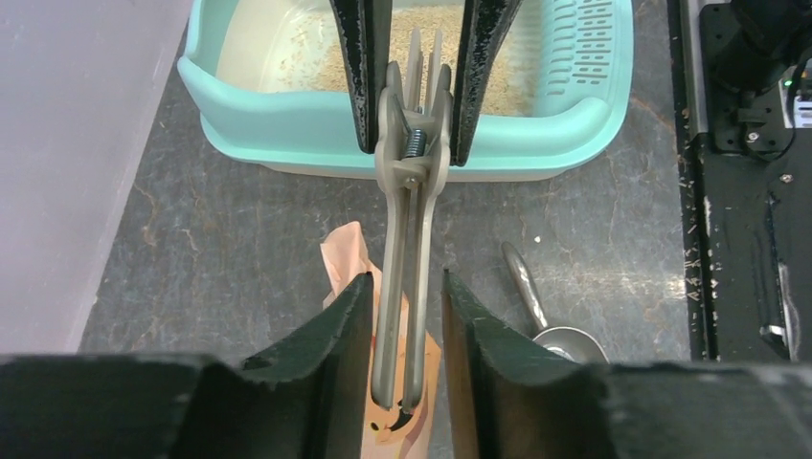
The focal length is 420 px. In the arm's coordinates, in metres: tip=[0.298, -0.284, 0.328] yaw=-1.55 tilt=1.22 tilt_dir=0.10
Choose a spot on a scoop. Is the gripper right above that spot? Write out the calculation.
Scoop: pixel (568, 341)
Going straight down, the gripper lands at: (407, 282)
Gap right in the picture: about 0.096 m
Gap up in the picture: about -0.004 m
Picture right, in the arm's axes = (cos(yaw), sin(yaw)) = (cos(-1.55), sin(-1.55)) = (0.021, -1.000)
Picture up, in the arm's axes = (-sin(yaw), cos(yaw)) = (1.000, 0.021)
Move = gap right * picture right + gap up * picture up = 0.096 * (0.021, -1.000) + (-0.004) * (1.000, 0.021) = (-0.002, -0.096) m
Goal = tip + move = (0.298, -0.284) + (-0.002, -0.096) = (0.296, -0.380) m
Distance to move = sqrt((-0.002)^2 + (-0.096)^2) = 0.096 m
Lined up (within 0.02 m)? 0.096 >= 0.02, so no
